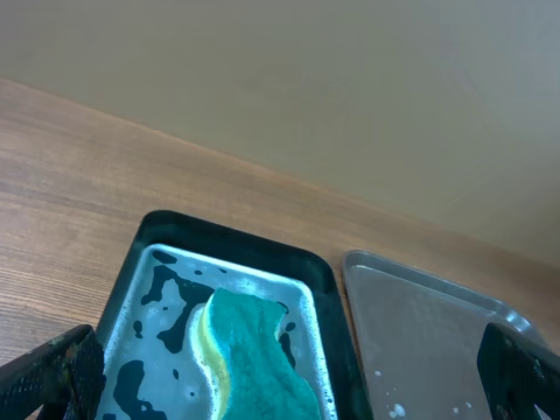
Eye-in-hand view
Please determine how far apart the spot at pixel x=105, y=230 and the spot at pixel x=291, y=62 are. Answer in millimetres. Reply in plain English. The distance separating the spot at pixel x=105, y=230 and the spot at pixel x=291, y=62 is roughly 345 millimetres.
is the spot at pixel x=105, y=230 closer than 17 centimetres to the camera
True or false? false
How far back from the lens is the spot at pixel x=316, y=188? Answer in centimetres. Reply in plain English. Looking through the camera, the spot at pixel x=316, y=188 is about 63.9 centimetres away.
